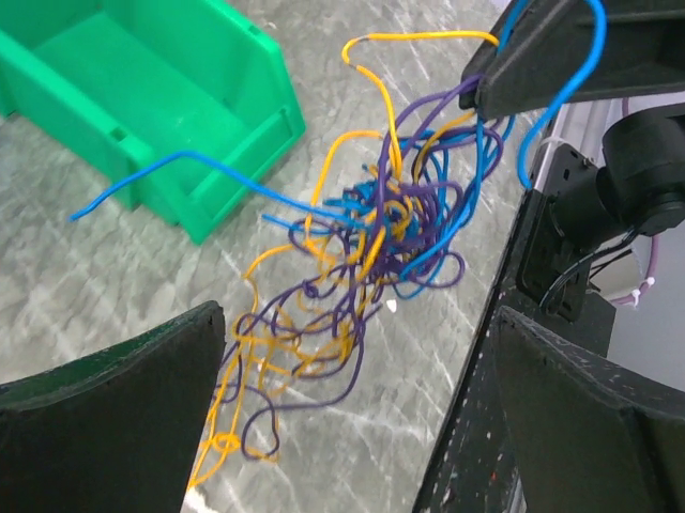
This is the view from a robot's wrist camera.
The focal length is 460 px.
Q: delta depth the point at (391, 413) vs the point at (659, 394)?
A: 24.3 cm
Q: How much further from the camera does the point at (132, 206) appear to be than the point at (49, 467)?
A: 22.6 cm
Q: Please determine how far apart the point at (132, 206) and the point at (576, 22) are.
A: 26.5 cm
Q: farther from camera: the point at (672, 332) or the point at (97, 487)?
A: the point at (672, 332)
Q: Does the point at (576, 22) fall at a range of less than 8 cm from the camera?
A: no
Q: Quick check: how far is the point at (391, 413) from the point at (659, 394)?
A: 25.8 cm
